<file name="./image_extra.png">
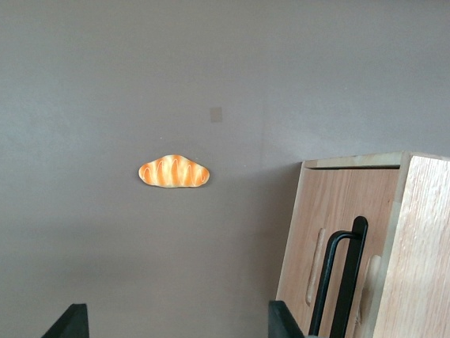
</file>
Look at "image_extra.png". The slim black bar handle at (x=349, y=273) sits 27.9 cm from the gripper's fingertips.
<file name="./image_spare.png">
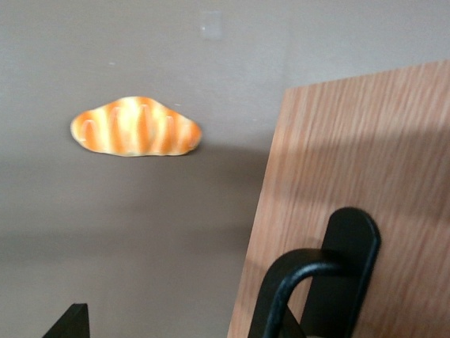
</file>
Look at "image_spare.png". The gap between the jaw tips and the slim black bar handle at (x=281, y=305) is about 6.0 cm.
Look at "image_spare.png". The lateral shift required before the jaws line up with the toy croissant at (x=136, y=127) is 5.1 cm left.
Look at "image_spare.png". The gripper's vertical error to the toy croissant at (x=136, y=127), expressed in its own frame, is 9.4 cm up.
